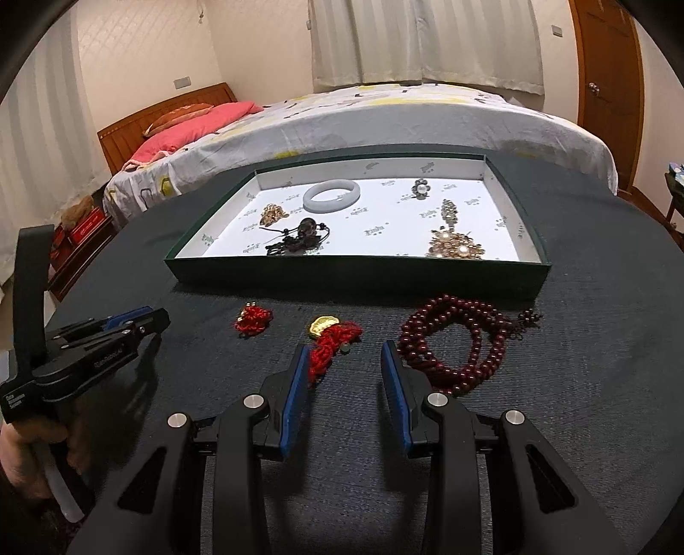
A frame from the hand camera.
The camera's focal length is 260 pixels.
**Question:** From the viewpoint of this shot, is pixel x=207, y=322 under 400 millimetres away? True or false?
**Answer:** True

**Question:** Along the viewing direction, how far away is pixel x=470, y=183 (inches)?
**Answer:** 11.1 inches

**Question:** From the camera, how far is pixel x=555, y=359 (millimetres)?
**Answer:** 120 millimetres

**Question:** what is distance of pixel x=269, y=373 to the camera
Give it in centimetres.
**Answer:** 15.4 centimetres

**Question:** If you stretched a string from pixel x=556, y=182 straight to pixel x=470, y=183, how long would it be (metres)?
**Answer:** 0.173 metres

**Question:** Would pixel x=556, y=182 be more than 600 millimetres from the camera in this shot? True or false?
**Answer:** False

